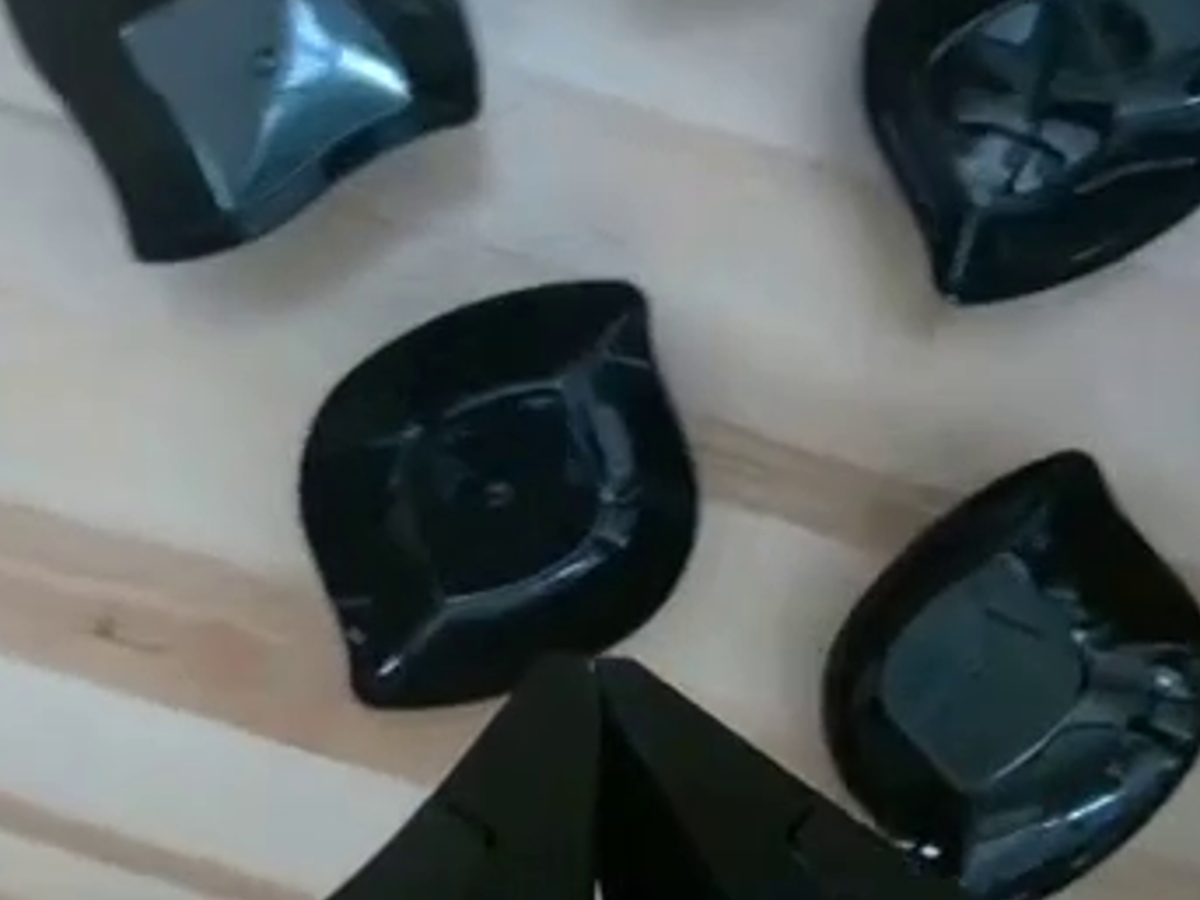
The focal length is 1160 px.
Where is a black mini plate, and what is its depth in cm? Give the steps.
Position in the image: (502, 495)
Opposite edges: (312, 550), (684, 440)
Apparent size = sqrt((684 - 312)^2 + (550 - 440)^2) = 388 px
Actual size ≈ 9.2 cm
Depth = focal length * actual size / apparent size = 1160 * 9.2 / 388 = 27.5 cm
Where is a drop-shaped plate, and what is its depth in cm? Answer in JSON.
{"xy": [1068, 40], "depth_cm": 25.4}
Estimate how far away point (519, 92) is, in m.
0.28
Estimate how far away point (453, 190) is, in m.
0.28
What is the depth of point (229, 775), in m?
0.30
